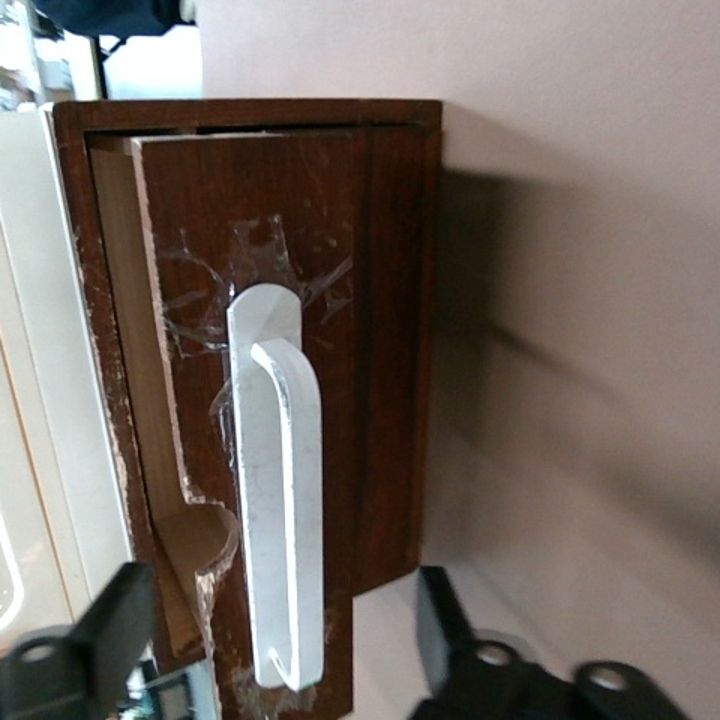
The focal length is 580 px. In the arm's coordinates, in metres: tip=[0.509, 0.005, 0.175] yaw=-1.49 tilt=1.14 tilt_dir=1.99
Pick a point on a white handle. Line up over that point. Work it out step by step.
White handle: pixel (270, 366)
Where the gripper would land: (693, 400)
Offset right in the image ≈ -0.063 m
Offset up in the image ≈ 0.025 m
Image right, in the arm's axes = (cos(yaw), sin(yaw)) = (cos(-1.49), sin(-1.49)) = (0.081, -0.997)
Image up, in the arm's axes = (-sin(yaw), cos(yaw)) = (0.997, 0.081)
Move = offset right · image right + offset up · image up = -0.063 · (0.081, -0.997) + 0.025 · (0.997, 0.081) = (0.020, 0.065) m
New position = tip + move = (0.509, 0.005) + (0.020, 0.065) = (0.529, 0.070) m
Distance to move = √(0.020² + 0.065²) = 0.068 m
Already lined up (within 0.02 m)? 0.068 ≥ 0.02, so no
